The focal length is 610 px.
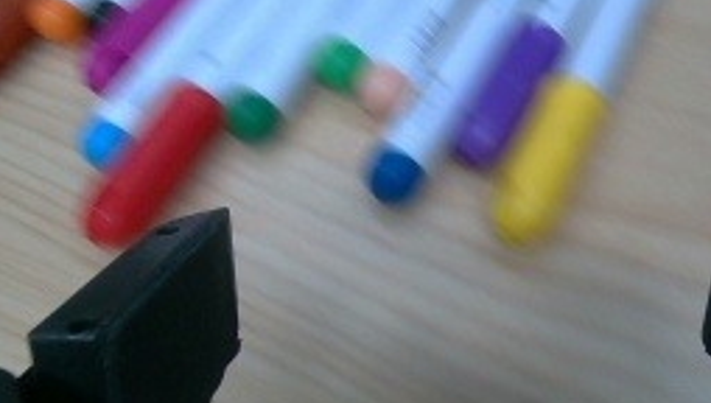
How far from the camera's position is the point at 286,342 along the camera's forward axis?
0.142 meters

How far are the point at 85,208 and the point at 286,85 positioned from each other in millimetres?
60

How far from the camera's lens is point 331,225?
15.8 cm

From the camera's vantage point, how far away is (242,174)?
0.558 ft

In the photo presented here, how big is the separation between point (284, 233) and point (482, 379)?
62 millimetres

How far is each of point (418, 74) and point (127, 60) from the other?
0.084 meters

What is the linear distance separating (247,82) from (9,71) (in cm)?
8.7

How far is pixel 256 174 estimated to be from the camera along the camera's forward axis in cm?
16.9

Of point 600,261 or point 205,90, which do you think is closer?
point 600,261

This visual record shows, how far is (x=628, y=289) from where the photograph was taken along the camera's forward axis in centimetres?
13.9

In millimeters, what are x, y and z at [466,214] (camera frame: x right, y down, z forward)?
(29, 3, 155)

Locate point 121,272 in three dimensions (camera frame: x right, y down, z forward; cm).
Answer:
(-2.8, 0.9, 7.6)

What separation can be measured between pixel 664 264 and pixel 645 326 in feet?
0.058

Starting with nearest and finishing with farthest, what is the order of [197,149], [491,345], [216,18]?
[491,345]
[197,149]
[216,18]

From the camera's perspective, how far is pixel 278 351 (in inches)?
5.55

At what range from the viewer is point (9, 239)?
0.167 m

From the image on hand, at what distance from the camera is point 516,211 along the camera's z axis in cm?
13.8

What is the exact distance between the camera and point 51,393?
65 mm

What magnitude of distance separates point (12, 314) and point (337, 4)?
0.397ft

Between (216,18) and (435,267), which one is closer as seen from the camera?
(435,267)

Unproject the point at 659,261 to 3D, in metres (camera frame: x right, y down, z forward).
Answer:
(0.074, 0.015, 0.142)

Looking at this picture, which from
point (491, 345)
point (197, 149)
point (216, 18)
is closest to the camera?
point (491, 345)

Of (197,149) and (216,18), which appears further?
(216,18)
